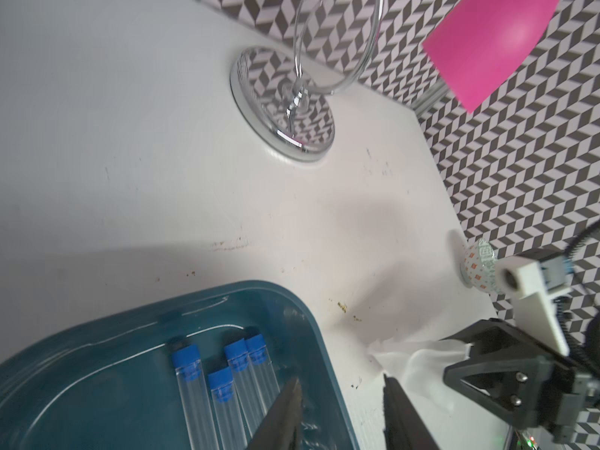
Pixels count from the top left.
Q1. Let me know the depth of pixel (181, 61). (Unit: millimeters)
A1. 289

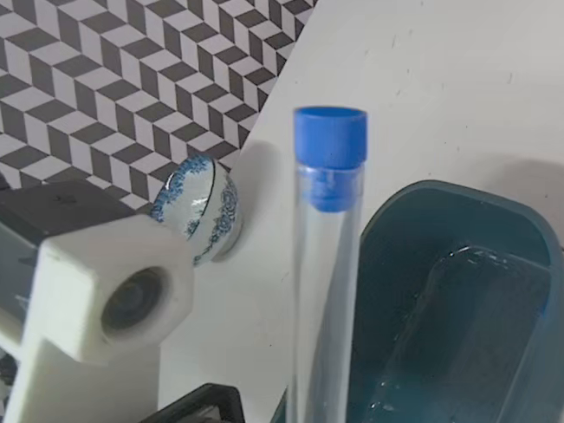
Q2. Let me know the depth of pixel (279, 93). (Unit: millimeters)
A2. 704

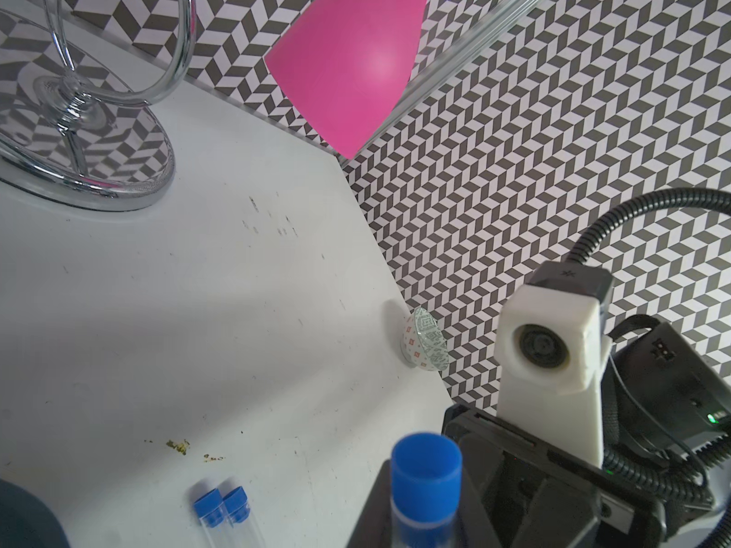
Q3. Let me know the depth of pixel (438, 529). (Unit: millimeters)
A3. 60

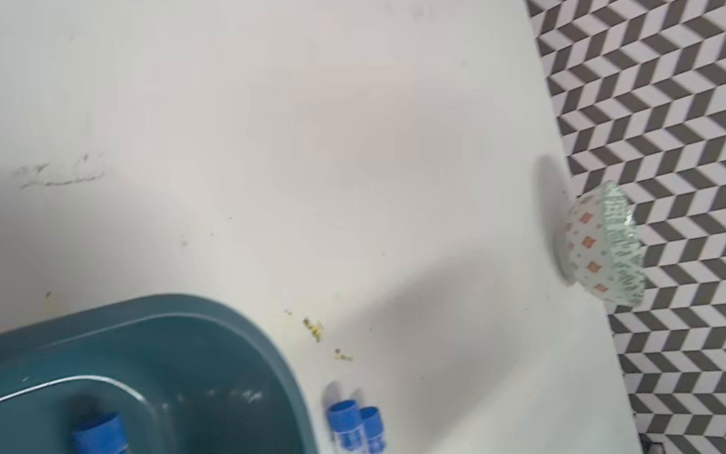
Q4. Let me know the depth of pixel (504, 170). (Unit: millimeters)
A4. 517

